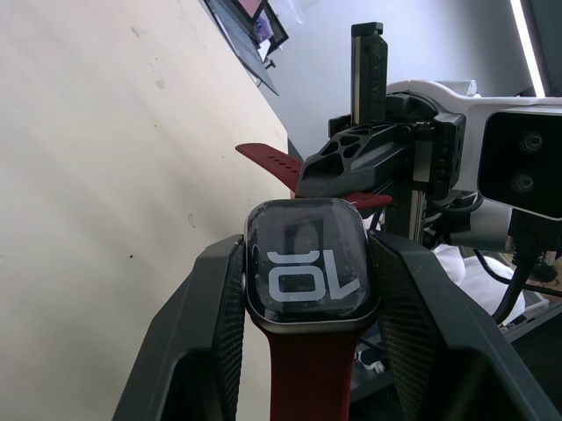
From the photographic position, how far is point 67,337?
11.2cm

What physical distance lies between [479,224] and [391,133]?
0.212 metres

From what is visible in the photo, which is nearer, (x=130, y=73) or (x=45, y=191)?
(x=45, y=191)

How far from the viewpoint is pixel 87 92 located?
0.181 m

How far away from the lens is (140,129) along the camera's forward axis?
207 mm

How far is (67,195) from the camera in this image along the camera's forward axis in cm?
14.0

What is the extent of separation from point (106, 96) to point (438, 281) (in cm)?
19.7

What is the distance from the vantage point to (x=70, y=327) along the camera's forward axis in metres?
0.115

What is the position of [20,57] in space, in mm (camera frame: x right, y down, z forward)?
(-116, -68, 153)

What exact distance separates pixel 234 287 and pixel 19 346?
7.2 centimetres

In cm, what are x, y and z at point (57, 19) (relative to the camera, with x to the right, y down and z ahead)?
(-12.2, -10.4, 18.7)

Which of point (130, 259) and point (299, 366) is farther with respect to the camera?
point (130, 259)

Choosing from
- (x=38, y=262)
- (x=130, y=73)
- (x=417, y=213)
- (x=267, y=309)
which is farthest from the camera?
(x=130, y=73)

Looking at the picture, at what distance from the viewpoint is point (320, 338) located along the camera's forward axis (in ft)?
0.277

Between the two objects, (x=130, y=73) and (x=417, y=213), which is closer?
(x=417, y=213)

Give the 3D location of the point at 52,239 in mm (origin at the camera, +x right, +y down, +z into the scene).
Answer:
(-83, 11, 125)

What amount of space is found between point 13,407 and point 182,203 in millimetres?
129

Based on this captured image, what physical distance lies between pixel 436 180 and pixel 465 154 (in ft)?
0.068

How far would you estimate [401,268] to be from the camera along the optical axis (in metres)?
0.075

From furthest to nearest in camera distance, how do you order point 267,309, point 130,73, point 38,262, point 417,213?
point 130,73
point 417,213
point 38,262
point 267,309

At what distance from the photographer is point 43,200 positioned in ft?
0.424

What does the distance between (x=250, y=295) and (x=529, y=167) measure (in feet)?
0.405

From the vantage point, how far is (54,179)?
138 millimetres
